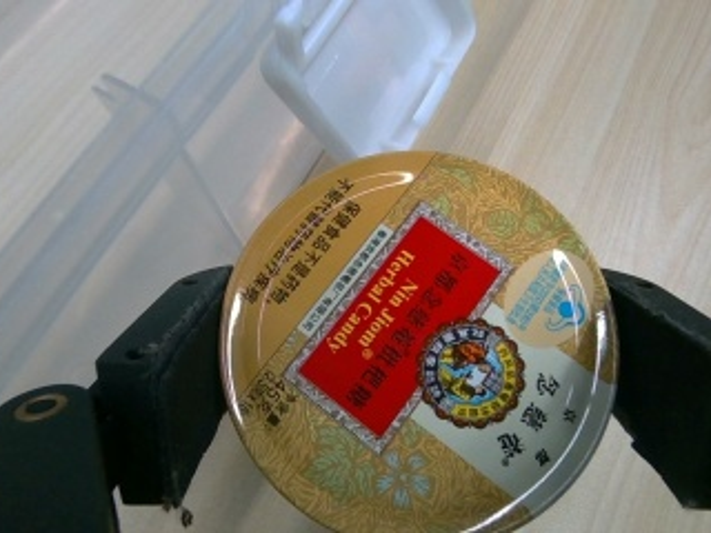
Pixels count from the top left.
What distance separates the round gold candy tin @ column 418, row 343 from the camera? 7.7 cm
What distance separates point column 418, row 409 from the camera? 7.5 cm
What distance separates point column 607, row 309 from the camera? 7.9 cm
